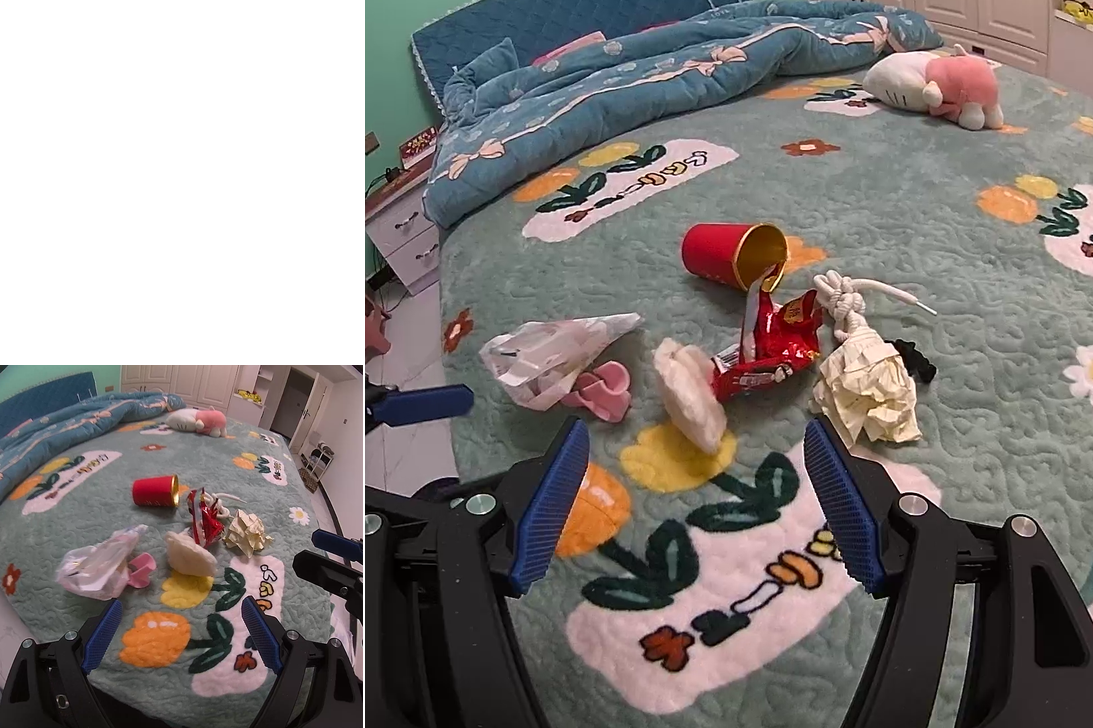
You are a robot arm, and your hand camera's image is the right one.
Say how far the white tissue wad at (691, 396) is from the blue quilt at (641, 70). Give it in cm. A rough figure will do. 92
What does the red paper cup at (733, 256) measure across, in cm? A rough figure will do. 5
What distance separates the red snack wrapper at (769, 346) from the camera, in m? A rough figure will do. 0.27
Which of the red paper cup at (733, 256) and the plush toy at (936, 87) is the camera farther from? plush toy
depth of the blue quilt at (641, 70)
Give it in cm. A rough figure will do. 87
